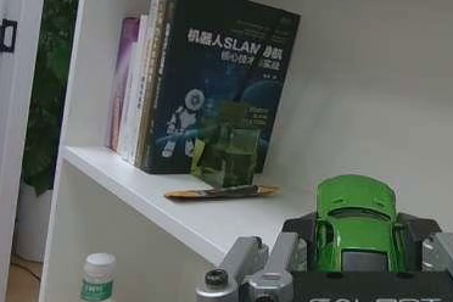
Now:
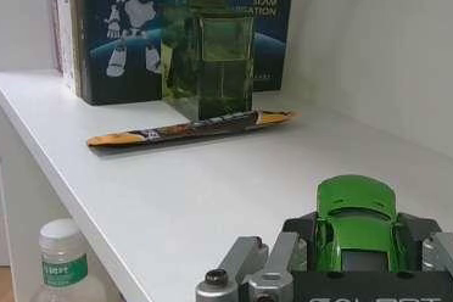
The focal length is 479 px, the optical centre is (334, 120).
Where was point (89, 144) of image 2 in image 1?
[165, 195]
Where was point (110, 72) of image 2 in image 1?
[164, 154]
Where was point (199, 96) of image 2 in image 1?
[223, 173]
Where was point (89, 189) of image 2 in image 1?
[179, 217]
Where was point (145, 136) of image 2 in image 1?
[199, 194]
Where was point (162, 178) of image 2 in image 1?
[213, 216]
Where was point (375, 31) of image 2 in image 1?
[329, 142]
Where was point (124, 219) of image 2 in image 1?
[205, 231]
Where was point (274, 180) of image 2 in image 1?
[273, 221]
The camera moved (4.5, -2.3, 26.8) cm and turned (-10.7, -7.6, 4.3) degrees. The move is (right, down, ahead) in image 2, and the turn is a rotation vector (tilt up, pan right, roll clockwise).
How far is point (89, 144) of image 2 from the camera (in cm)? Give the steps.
Match in image 1: (165, 195)
Lens distortion: small
Without the rotation = (165, 195) rotated by (10.7, 7.6, -4.3) degrees = (238, 113)
Parallax in x = 238 - 89 = 149 px
Pixels from centre = 238 - 334 = -96 px
Depth = (focal length * move right - pixels from centre * move ahead) / parallax = (479 * 4.5 - (-96) * 26.8) / 149 = (2155.5 - (-2572.8)) / 149 = 4728.3 / 149 = 31.7 cm
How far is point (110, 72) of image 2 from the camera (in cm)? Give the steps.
Match in image 1: (164, 154)
Lens distortion: small
Without the rotation = (164, 154) rotated by (10.7, 7.6, -4.3) degrees = (232, 75)
Parallax in x = 232 - 110 = 122 px
Pixels from centre = 232 - 334 = -102 px
Depth = (focal length * move right - pixels from centre * move ahead) / parallax = (479 * 4.5 - (-102) * 26.8) / 122 = (2155.5 - (-2733.6)) / 122 = 4889.1 / 122 = 40.1 cm
